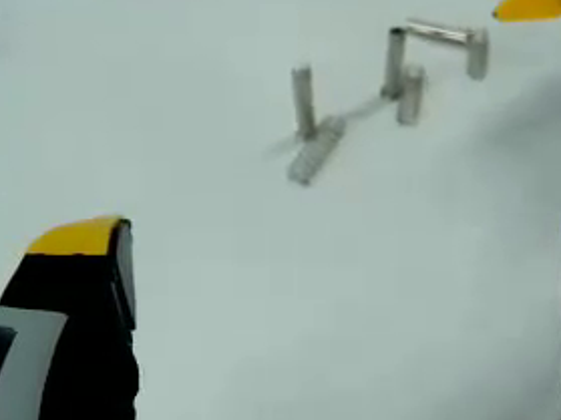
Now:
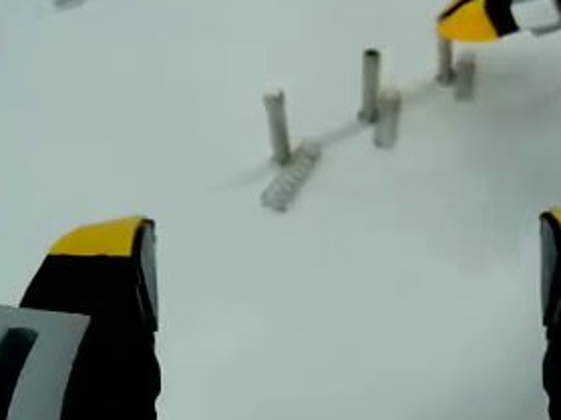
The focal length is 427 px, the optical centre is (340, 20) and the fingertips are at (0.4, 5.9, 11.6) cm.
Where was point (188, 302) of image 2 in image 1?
[207, 278]
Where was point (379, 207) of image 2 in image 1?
[401, 184]
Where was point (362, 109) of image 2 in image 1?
[386, 86]
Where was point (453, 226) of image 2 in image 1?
[474, 204]
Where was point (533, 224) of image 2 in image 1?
[556, 218]
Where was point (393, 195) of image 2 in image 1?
[415, 174]
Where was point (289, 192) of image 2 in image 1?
[313, 166]
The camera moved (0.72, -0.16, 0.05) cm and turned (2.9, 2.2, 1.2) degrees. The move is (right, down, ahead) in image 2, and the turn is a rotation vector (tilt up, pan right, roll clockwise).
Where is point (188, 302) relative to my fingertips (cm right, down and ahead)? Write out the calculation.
Match in image 1: (207, 278)
Lens distortion: too large to triangulate
Depth by eye ≈ 18.2 cm
Right of the camera ≈ -8.2 cm
Down from the camera ≈ 15.1 cm
Offset = (right, down, depth) - fingertips = (-8.2, 15.1, 18.2) - (0.4, 5.9, 11.6) = (-8.6, 9.2, 6.6) cm
Between the fingers? no
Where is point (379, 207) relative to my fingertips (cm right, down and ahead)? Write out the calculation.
Match in image 1: (401, 184)
Lens distortion: too large to triangulate
Depth by eye ≈ 24.3 cm
Right of the camera ≈ 2.4 cm
Down from the camera ≈ 11.5 cm
Offset = (right, down, depth) - fingertips = (2.4, 11.5, 24.3) - (0.4, 5.9, 11.6) = (2.0, 5.6, 12.7) cm
Between the fingers? no
